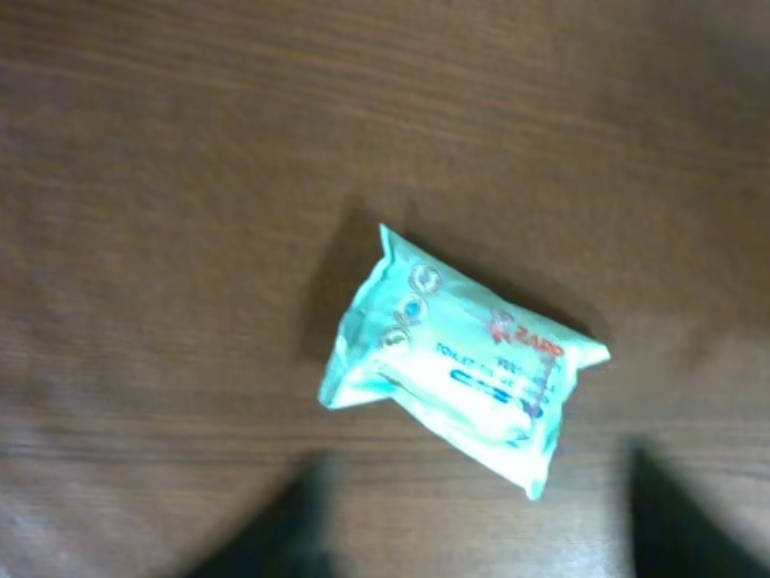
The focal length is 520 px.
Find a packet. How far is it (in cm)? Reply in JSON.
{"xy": [448, 350], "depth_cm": 22.3}
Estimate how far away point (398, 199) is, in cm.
24.6
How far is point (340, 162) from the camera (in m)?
0.240
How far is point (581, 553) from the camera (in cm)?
28.1
